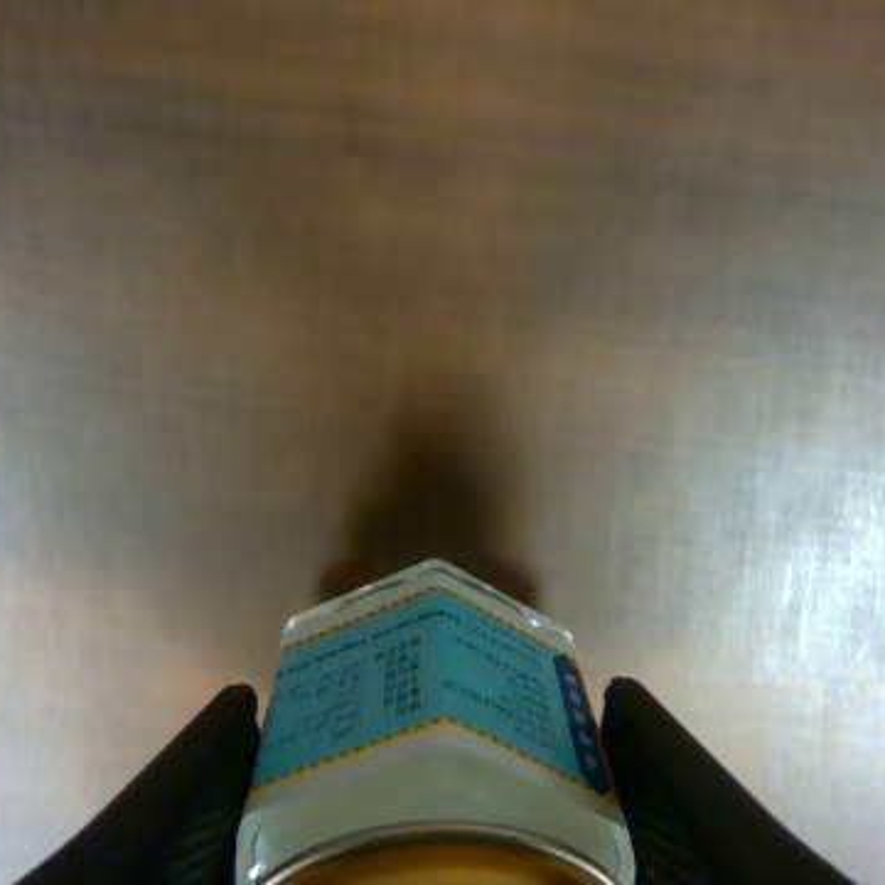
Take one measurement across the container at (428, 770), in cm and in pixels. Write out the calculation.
Real span ≈ 3.4 cm
Edges: (266, 722), (593, 722)
Span in the image = 593 - 266 = 327 px
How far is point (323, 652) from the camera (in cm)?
8.8
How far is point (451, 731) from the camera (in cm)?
7.3
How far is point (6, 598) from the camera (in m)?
0.111
